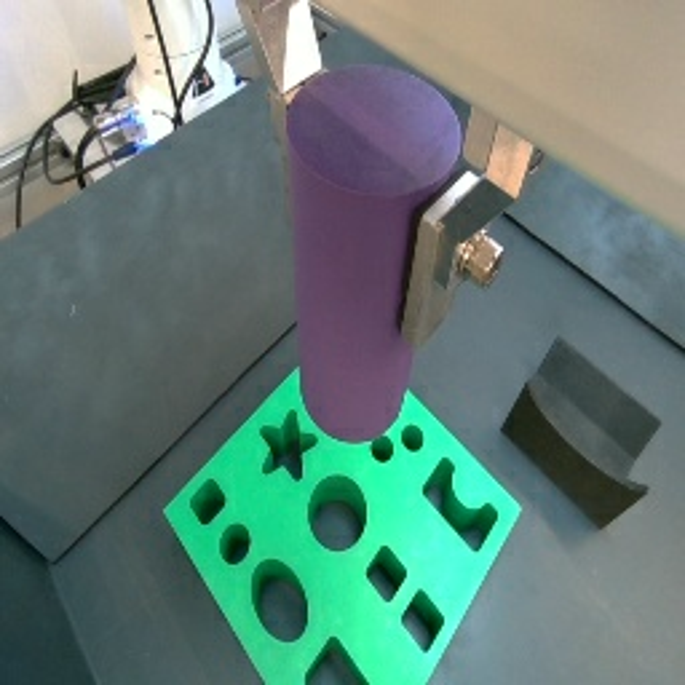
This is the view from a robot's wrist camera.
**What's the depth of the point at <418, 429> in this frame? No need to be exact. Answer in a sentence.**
It's roughly 0.41 m from the lens.

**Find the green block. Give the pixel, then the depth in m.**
<226, 499>, 0.38 m

